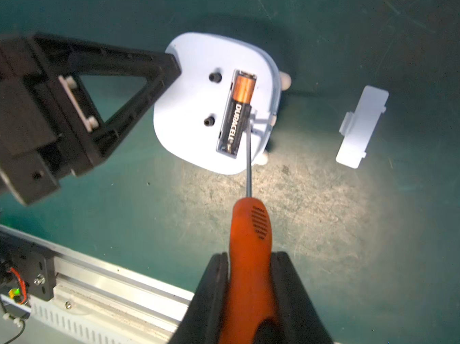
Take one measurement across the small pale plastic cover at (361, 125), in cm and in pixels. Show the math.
True size ≈ 2.3 cm
Edge pixels: (344, 118), (373, 131)
Apparent size = sqrt((373 - 344)^2 + (131 - 118)^2) = 32 px
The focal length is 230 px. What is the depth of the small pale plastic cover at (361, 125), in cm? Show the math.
Depth = focal length * true size / apparent size = 230 * 2.3 / 32 = 16.5 cm
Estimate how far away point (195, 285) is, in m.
0.237
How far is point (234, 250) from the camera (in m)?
0.086
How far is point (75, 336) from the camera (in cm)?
30.6
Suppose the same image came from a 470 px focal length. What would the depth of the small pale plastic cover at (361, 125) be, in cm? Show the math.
Depth = focal length * true size / apparent size = 470 * 2.3 / 32 = 33.8 cm
